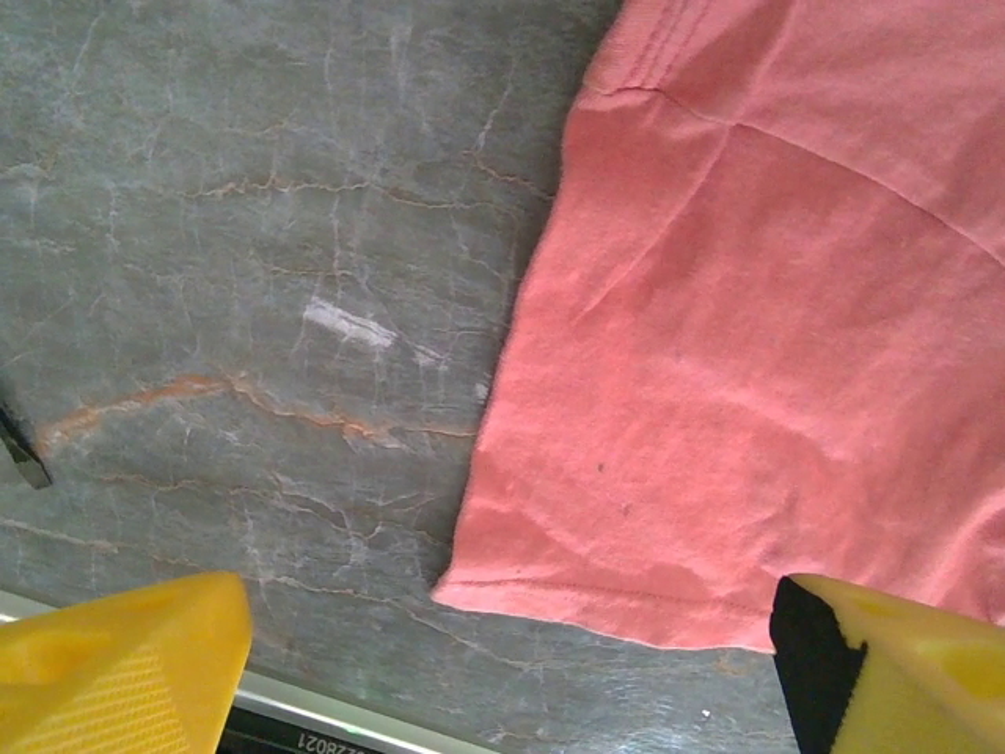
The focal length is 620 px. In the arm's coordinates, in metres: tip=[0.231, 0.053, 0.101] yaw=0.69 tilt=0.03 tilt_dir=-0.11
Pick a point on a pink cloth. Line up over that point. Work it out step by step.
Pink cloth: pixel (748, 391)
Spot straight below the gripper: (496, 352)
Gap right in the image ≈ 0.073 m
Gap up in the image ≈ -0.015 m
Image right, in the arm's axes = (cos(yaw), sin(yaw)) = (cos(0.69), sin(0.69)) = (0.771, 0.637)
Image up, in the arm's axes = (-sin(yaw), cos(yaw)) = (-0.637, 0.771)
Move = gap right × image right + gap up × image up = 0.073 × (0.771, 0.637) + (-0.015) × (-0.637, 0.771) = (0.066, 0.035) m
Goal = tip + move = (0.231, 0.053) + (0.066, 0.035) = (0.297, 0.088) m
Distance to move = √(0.066² + 0.035²) = 0.075 m
Lined up to begin with (within 0.02 m)? 0.075 ≥ 0.02, so no
